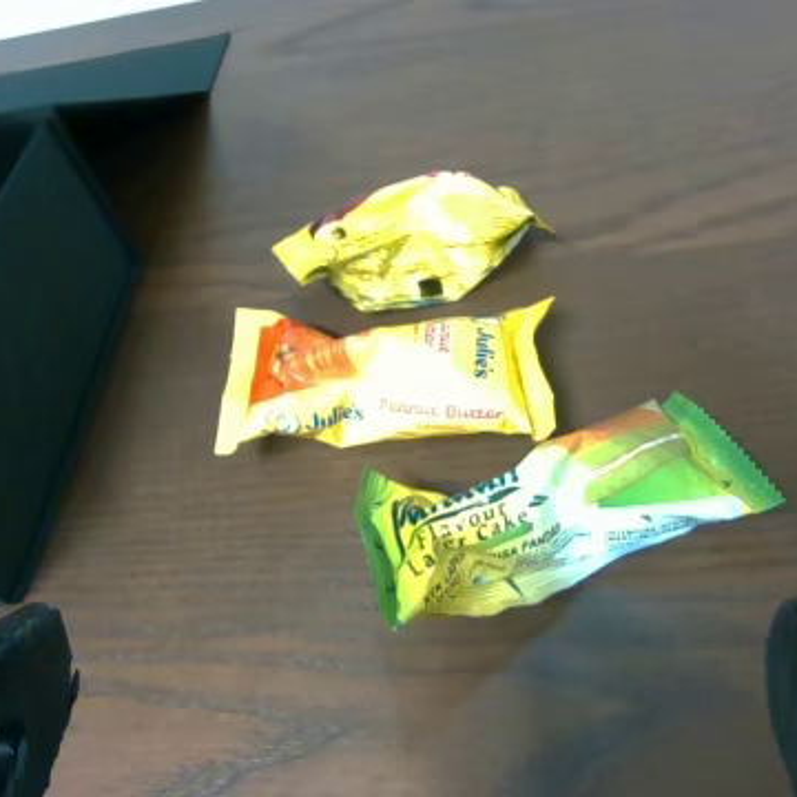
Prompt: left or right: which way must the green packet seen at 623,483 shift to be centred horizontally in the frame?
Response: left

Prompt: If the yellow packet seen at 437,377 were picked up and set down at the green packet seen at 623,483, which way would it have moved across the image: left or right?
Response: right

